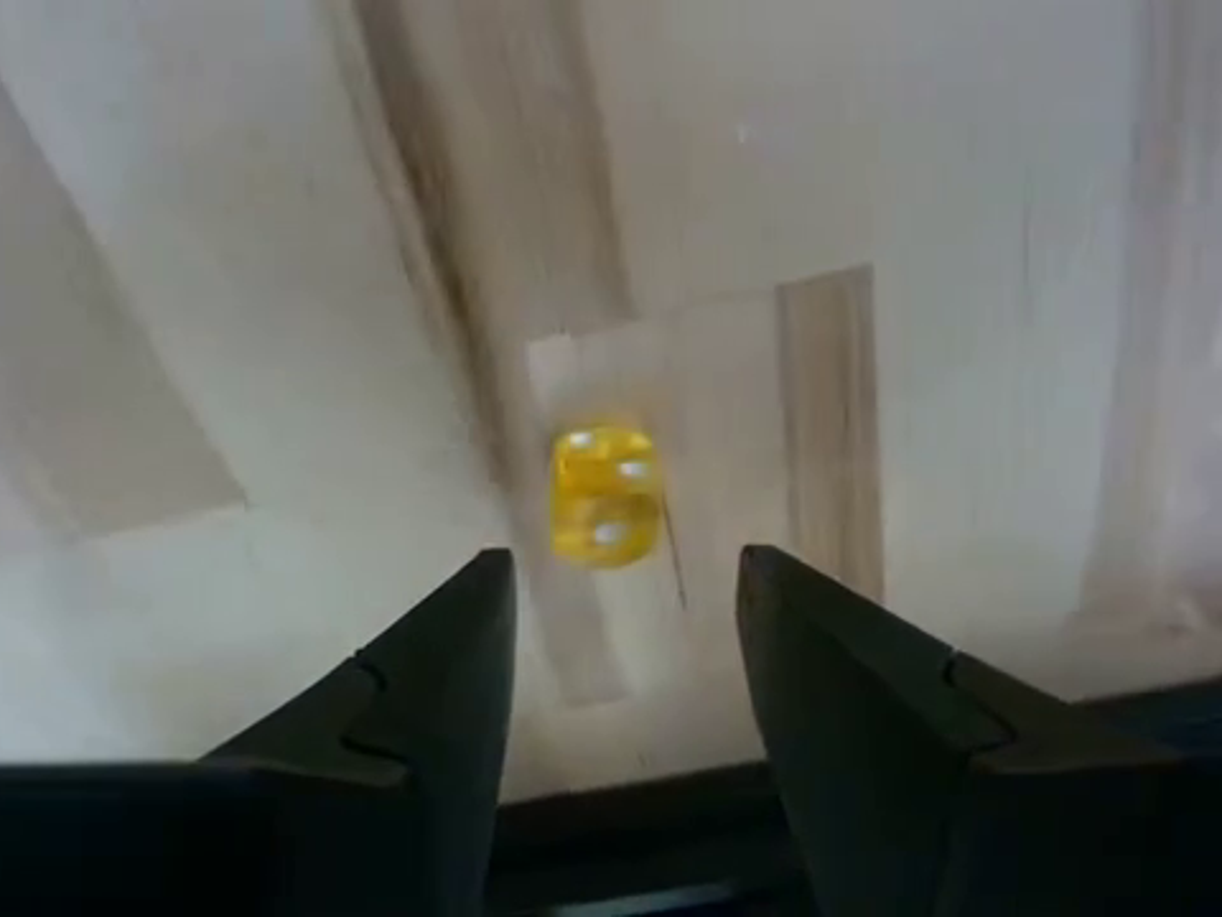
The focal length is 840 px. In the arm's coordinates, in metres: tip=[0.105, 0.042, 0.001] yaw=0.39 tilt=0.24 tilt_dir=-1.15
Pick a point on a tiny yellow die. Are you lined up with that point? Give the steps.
Tiny yellow die: pixel (607, 469)
Spot straight below the gripper: (639, 560)
Offset right in the picture ≈ -0.005 m
Offset up in the picture ≈ 0.013 m
Picture right, in the arm's axes = (cos(yaw), sin(yaw)) = (cos(0.39), sin(0.39)) = (0.925, 0.380)
Picture up, in the arm's axes = (-sin(yaw), cos(yaw)) = (-0.380, 0.925)
Move = offset right × picture right + offset up × picture up = -0.005 × (0.925, 0.380) + 0.013 × (-0.380, 0.925) = (-0.010, 0.010) m
New position = tip + move = (0.105, 0.042) + (-0.010, 0.010) = (0.095, 0.052) m
Length of the move = √((-0.010)² + 0.010²) = 0.014 m
Lined up (within 0.02 m)? 0.014 < 0.02, so yes
